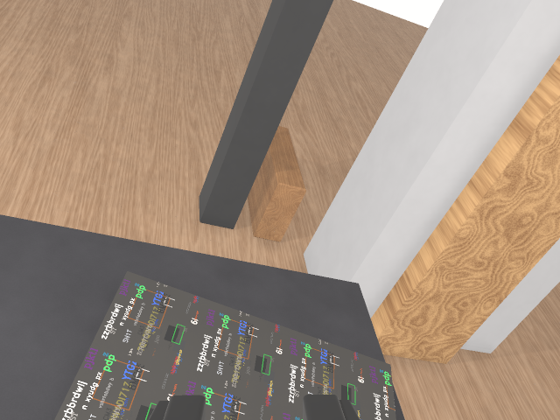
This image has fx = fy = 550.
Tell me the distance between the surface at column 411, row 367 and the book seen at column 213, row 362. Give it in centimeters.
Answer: 117 centimeters
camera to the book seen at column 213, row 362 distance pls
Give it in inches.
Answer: 14 inches
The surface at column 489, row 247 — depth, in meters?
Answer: 1.21 meters
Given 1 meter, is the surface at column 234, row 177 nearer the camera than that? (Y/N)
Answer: N
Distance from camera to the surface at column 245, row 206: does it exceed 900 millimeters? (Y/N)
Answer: Y
